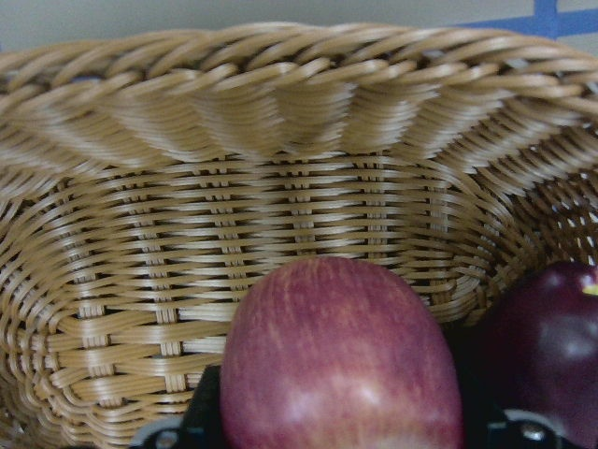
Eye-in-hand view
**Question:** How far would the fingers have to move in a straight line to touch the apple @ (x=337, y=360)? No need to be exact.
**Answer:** The distance from the fingertips to the apple @ (x=337, y=360) is 2 inches.

